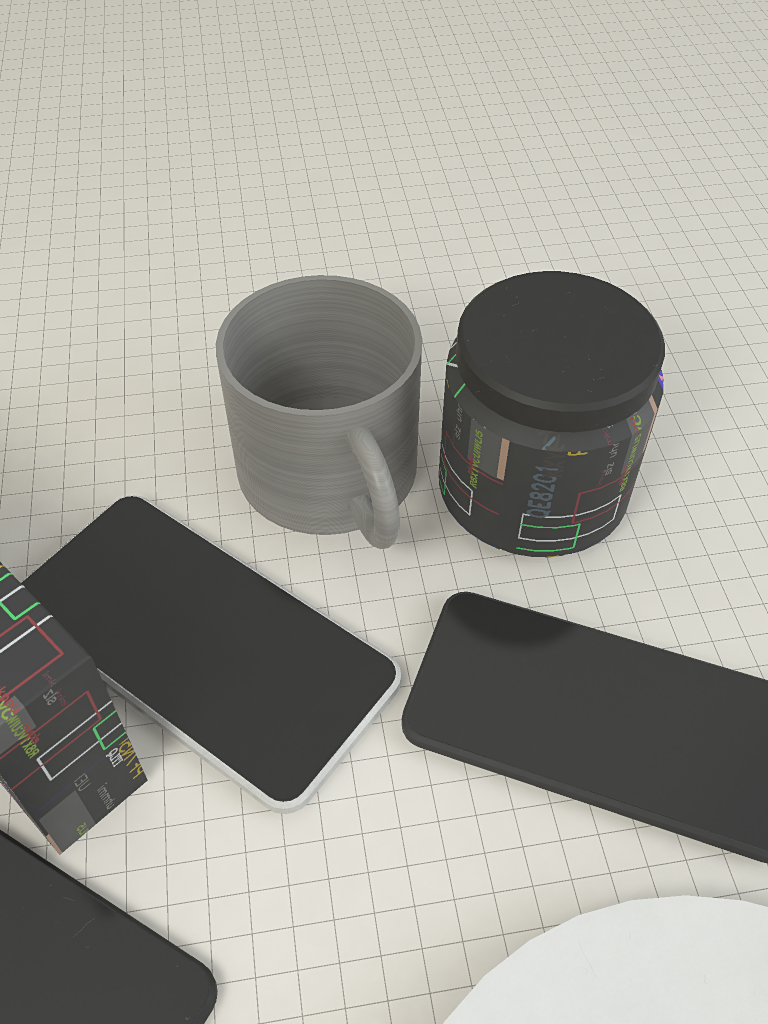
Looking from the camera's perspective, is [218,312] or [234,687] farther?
[218,312]

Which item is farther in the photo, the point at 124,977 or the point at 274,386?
the point at 274,386

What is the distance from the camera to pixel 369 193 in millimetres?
600

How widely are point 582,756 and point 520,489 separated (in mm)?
105

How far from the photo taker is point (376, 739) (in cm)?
38.0

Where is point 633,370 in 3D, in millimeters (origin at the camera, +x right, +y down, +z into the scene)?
(93, -53, 370)

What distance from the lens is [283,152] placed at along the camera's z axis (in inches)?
24.70

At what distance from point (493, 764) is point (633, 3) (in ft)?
2.084

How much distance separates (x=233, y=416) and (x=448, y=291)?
186 millimetres

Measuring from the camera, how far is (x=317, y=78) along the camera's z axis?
684 mm

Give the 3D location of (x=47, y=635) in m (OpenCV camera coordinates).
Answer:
(-0.102, 0.037, 0.300)

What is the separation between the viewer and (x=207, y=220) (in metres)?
0.583

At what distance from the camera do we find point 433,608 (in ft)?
1.366

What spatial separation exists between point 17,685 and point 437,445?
241 millimetres

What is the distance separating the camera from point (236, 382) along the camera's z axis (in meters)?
0.391

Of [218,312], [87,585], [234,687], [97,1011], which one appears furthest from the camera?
[218,312]

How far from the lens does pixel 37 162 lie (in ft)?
2.033
